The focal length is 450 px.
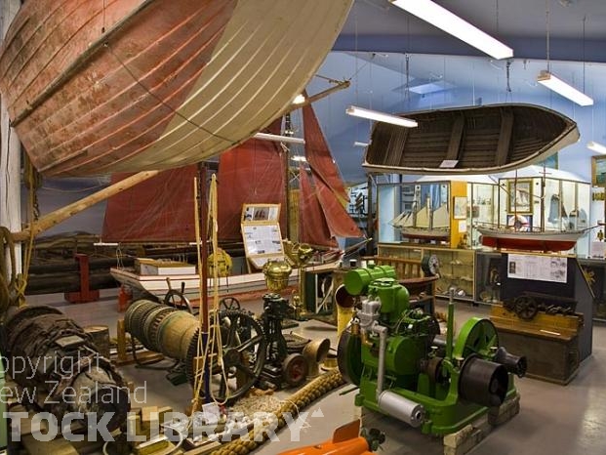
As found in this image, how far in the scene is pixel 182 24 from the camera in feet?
3.73

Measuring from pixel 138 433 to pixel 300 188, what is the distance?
7124 mm

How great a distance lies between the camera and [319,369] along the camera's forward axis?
469cm

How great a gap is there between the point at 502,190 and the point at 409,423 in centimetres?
813

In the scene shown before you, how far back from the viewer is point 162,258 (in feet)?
30.6

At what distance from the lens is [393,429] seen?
3.46 metres

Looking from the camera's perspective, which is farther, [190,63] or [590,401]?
[590,401]

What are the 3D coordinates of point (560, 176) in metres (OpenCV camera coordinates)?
(5.99, -1.19, 10.40)

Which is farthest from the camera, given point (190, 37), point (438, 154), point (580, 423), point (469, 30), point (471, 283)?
point (471, 283)

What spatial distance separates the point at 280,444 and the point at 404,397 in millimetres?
971

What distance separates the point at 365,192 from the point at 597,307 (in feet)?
31.7

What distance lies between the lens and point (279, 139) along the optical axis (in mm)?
8014

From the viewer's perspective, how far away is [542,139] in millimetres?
5459

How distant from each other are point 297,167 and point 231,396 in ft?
36.7

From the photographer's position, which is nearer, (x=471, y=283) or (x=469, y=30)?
(x=469, y=30)

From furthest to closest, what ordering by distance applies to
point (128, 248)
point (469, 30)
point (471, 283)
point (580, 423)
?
point (128, 248)
point (471, 283)
point (469, 30)
point (580, 423)

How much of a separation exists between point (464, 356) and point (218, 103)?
269 centimetres

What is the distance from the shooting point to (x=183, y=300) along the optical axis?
4.91m

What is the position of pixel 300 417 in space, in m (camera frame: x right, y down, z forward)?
(-0.02, 1.55, 3.68)

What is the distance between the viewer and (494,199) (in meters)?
9.96

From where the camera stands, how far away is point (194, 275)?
7334mm

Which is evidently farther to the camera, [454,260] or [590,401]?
[454,260]

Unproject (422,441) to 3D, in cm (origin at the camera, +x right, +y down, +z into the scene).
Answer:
(87, 156, 328)
